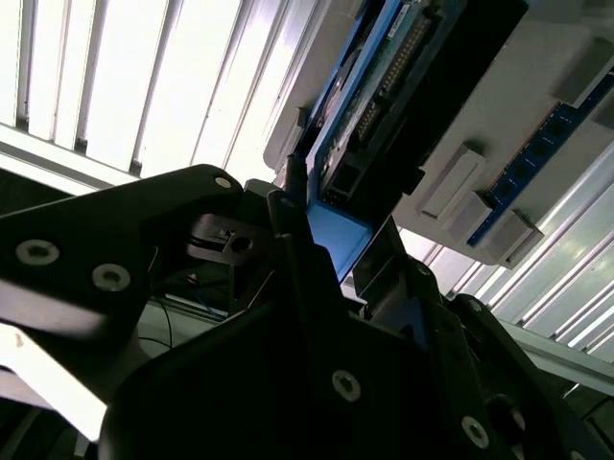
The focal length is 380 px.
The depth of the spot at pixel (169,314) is 126.6 centimetres.
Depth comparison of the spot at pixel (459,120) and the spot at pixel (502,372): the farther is the spot at pixel (459,120).
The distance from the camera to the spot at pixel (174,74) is 24.2 centimetres.
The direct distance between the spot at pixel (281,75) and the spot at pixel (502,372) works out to 20.7 centimetres.
